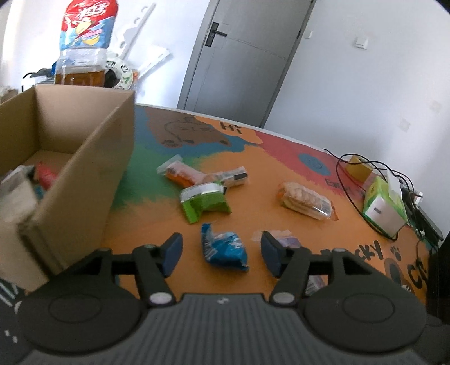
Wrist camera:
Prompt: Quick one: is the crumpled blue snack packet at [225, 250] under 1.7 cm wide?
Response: No

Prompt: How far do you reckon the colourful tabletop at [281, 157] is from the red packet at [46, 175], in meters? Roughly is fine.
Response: 0.43 m

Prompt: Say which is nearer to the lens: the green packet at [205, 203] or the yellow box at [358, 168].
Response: The green packet

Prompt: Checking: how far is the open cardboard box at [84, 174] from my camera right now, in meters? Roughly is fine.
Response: 0.10 m

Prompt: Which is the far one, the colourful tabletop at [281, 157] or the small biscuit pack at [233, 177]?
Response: The colourful tabletop

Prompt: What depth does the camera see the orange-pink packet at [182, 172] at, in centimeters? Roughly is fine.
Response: 26 cm

